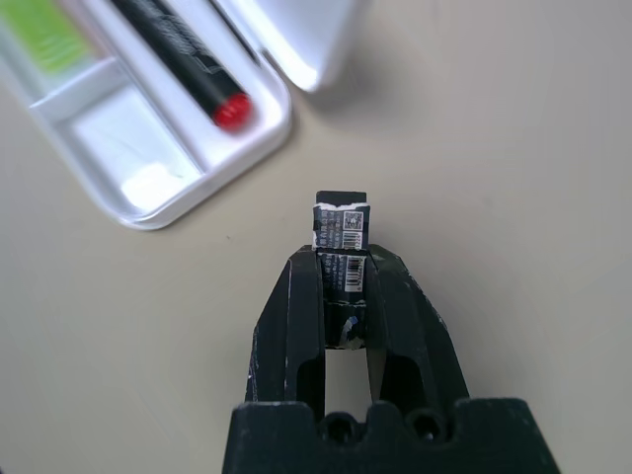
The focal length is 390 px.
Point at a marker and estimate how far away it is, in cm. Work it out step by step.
Position in the image: (163, 30)
Opposite edges: (169, 68), (200, 42)
Apparent size = √((200 - 169)² + (68 - 42)²) = 40 px
Real size ≈ 1.7 cm
Depth = focal length × real size / apparent size = 390 × 1.7 / 40 = 16.6 cm
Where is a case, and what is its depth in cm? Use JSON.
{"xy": [130, 132], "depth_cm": 16.4}
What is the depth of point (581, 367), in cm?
17.1
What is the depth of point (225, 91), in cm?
15.8
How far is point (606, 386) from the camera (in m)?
0.170
